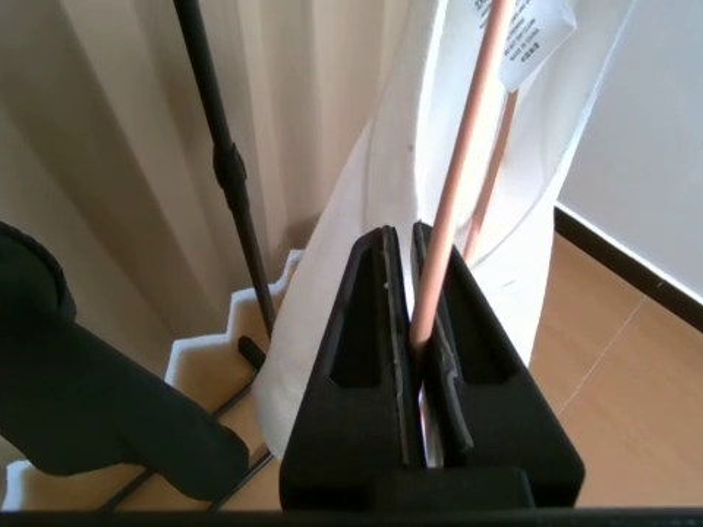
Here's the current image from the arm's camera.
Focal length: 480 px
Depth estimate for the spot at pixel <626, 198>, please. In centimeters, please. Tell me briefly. The spot at pixel <626, 198> appears at a camera distance of 127.4 centimetres.
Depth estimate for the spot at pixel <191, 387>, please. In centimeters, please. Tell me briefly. The spot at pixel <191, 387> appears at a camera distance of 122.2 centimetres.
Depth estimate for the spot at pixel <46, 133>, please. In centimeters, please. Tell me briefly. The spot at pixel <46, 133> appears at a camera distance of 64.5 centimetres.
